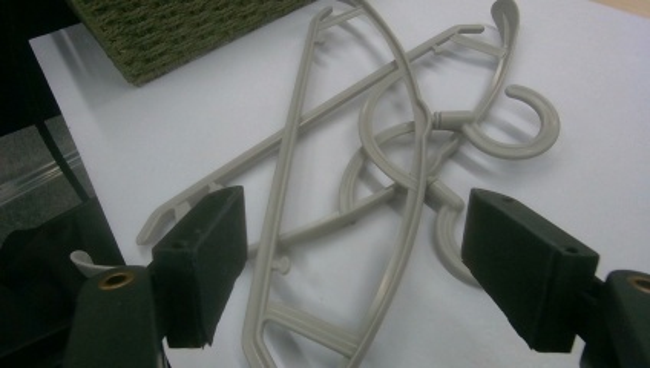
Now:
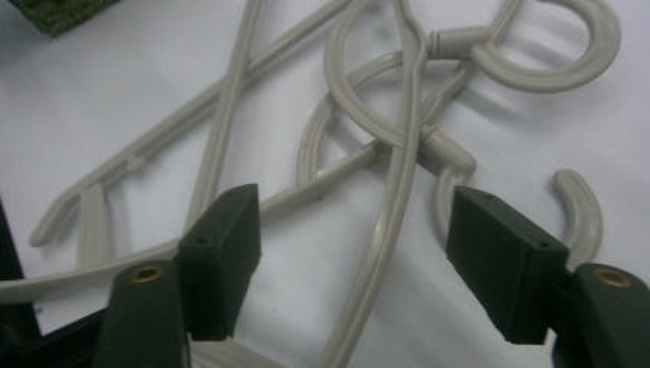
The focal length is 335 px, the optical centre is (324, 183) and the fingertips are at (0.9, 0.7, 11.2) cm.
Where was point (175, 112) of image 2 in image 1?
[246, 152]
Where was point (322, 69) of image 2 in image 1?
[357, 129]
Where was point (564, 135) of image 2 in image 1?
[526, 189]
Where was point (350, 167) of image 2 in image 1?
[375, 202]
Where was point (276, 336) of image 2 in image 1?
[322, 317]
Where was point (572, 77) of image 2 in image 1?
[531, 150]
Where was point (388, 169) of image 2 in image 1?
[404, 204]
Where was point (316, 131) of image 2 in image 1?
[352, 174]
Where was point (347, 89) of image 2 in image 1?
[374, 145]
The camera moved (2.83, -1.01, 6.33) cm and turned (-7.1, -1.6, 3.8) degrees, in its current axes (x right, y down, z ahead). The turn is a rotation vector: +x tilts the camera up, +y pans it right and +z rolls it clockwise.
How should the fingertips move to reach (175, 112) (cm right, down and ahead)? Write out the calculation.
Match in image 1: (246, 152)
Lens distortion: small
With the camera's turn undone = (246, 152) rotated by (7.1, 1.6, -3.8) degrees = (251, 115)
Shift in x = 251 - 175 = 76 px
Pixels from centre = 251 - 324 = -73 px
Depth = (focal length * move right - pixels from centre * move ahead) / shift = (335 * 2.83 - (-73) * 6.33) / 76 = (948.05 - (-462.09)) / 76 = 1410.14 / 76 = 18.6 cm
Right of the camera = (x - centre x) * depth / focal length = (175 - 324) * 18.6 / 335 = -8.3 cm
Down from the camera = (y - centre y) * depth / focal length = (112 - 183) * 18.6 / 335 = -3.9 cm
From the fingertips = (right, down, depth) - fingertips = (-8.3, -3.9, 18.6) - (0.9, 0.7, 11.2) = (-9.2, -4.6, 7.4) cm
Would the fingertips close on that exact spot? no
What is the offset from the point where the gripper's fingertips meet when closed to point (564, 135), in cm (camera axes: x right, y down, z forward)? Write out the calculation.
Match in image 1: (526, 189)
Lens distortion: small
With the camera's turn undone = (526, 189) rotated by (7.1, 1.6, -3.8) degrees = (539, 133)
Shift in x = 539 - 564 = -25 px
Pixels from centre = 539 - 324 = 215 px
Depth = (focal length * move right - pixels from centre * move ahead) / shift = (335 * 2.83 - 215 * 6.33) / (-25) = (948.05 - 1360.95) / (-25) = -412.9 / (-25) = 16.5 cm
Right of the camera: about 12.0 cm
Down from the camera: about -2.4 cm
From the fingertips = (right, down, depth) - fingertips = (12.0, -2.4, 16.5) - (0.9, 0.7, 11.2) = (11.1, -3.1, 5.3) cm
Would the fingertips close on that exact spot? no
